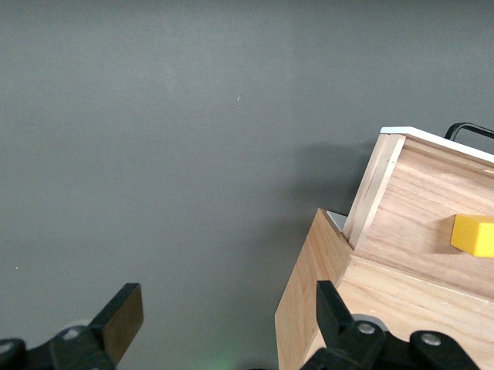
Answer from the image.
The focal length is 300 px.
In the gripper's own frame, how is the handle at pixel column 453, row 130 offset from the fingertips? 29.1 cm right / 12.0 cm up / 25.6 cm forward.
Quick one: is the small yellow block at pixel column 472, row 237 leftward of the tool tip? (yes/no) No.
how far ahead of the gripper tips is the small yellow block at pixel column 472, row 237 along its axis 25.7 cm.
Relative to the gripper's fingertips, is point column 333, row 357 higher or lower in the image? Lower.
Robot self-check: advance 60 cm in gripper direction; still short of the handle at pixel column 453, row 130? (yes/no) No.
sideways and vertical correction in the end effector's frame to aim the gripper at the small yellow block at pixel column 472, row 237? 32.8 cm right / 3.0 cm down.
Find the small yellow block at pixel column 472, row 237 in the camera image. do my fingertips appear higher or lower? Lower.
